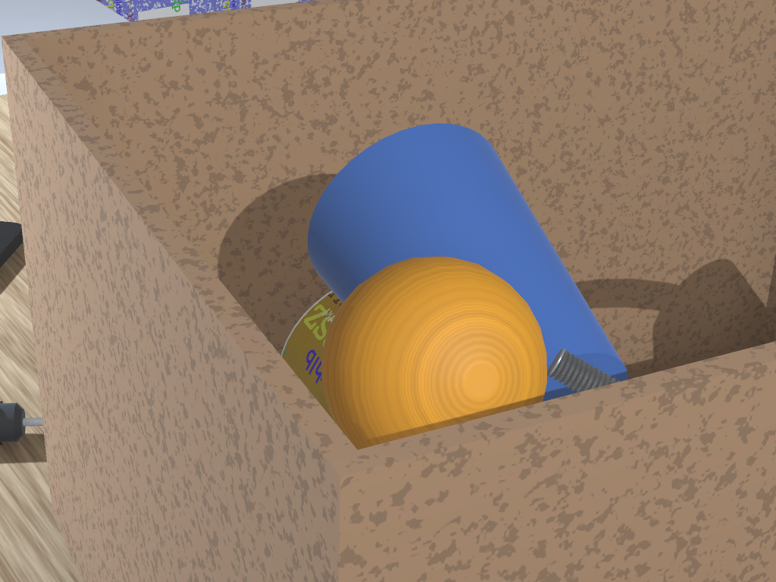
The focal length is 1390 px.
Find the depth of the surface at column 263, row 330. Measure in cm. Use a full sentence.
The surface at column 263, row 330 has a depth from the camera of 61.4 centimeters.
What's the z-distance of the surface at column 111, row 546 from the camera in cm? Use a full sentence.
The depth of the surface at column 111, row 546 is 50.7 centimeters.
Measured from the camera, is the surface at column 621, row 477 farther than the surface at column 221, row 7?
no
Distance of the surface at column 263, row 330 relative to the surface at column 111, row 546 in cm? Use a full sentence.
The surface at column 111, row 546 and the surface at column 263, row 330 sit about 13.9 centimeters from each other.
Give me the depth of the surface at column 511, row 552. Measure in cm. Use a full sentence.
The surface at column 511, row 552 sits 30.9 centimeters from the camera.
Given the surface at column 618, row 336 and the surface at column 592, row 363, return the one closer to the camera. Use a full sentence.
For the surface at column 618, row 336 versus the surface at column 592, row 363, closer to the camera is the surface at column 592, row 363.
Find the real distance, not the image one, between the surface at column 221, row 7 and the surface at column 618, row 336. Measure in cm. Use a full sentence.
The 3D distance between the surface at column 221, row 7 and the surface at column 618, row 336 comes to 321.1 centimeters.
